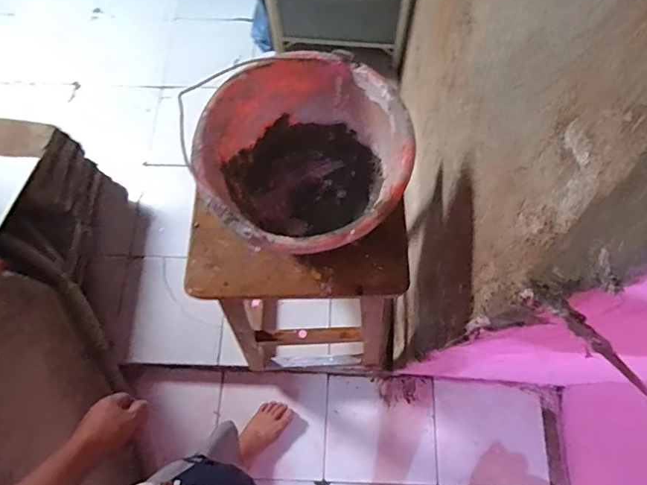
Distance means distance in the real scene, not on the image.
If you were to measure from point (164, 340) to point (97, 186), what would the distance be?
0.532 m

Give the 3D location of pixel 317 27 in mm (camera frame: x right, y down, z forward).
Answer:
(-17, -646, 1350)

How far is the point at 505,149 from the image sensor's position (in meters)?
0.441

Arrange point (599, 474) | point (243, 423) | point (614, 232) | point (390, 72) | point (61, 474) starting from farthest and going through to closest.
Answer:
1. point (390, 72)
2. point (243, 423)
3. point (599, 474)
4. point (61, 474)
5. point (614, 232)

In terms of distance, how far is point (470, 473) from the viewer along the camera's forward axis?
4.160ft

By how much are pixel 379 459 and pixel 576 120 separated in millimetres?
1198

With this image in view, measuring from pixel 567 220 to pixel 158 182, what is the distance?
4.655ft

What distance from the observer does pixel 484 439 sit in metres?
1.289

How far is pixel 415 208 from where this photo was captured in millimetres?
995

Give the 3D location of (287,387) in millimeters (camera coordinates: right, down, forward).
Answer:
(-102, 416, 1359)

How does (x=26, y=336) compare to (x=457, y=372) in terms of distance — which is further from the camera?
(x=457, y=372)

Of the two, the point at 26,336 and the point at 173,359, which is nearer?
the point at 26,336

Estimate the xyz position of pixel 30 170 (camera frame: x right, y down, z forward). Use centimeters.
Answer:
(-70.1, -17.5, 111.9)

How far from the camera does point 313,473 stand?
128.7 centimetres

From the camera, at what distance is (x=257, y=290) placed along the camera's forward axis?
0.624m

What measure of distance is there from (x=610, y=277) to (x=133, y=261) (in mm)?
1393

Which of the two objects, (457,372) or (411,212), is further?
(457,372)

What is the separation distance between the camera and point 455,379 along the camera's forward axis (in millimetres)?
1331

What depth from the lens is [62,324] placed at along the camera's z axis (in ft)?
3.927

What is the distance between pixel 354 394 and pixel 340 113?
0.958 meters

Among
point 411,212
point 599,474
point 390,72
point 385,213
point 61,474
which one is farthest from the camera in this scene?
point 390,72

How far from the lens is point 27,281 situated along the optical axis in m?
1.060

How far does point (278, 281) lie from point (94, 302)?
98.7cm
